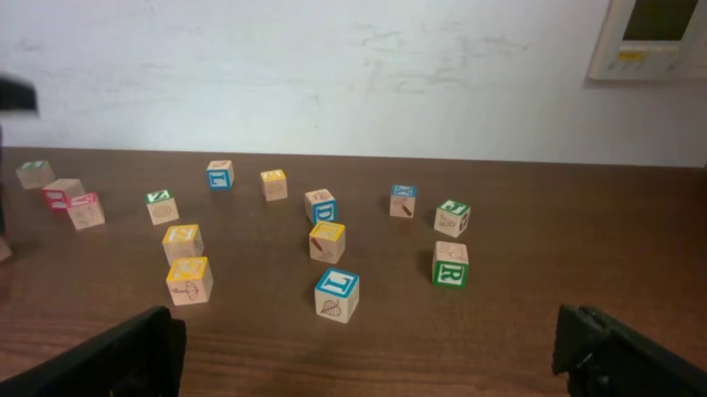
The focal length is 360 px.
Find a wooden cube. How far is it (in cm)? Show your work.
Pixel: (190, 279)
Edges: (188, 258), (191, 304)
Size in pixels = √((191 - 188)² + (304 - 258)²) = 46 px
Physical size ≈ 4.2 cm
Depth = focal length × physical size / size in pixels = 360 × 4.2 / 46 = 32.9 cm
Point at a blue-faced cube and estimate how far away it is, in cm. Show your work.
Pixel: (219, 171)
Edges: (220, 160), (220, 189)
Size in pixels = 189 - 160 = 29 px
Physical size ≈ 4.2 cm
Depth = focal length × physical size / size in pixels = 360 × 4.2 / 29 = 52.1 cm
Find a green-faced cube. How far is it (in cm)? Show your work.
Pixel: (450, 260)
Edges: (447, 285), (454, 243)
Size in pixels = √((454 - 447)² + (285 - 243)²) = 43 px
Physical size ≈ 4.2 cm
Depth = focal length × physical size / size in pixels = 360 × 4.2 / 43 = 35.2 cm
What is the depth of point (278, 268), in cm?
37.4
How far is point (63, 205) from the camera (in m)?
0.464
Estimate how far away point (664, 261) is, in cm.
38.8
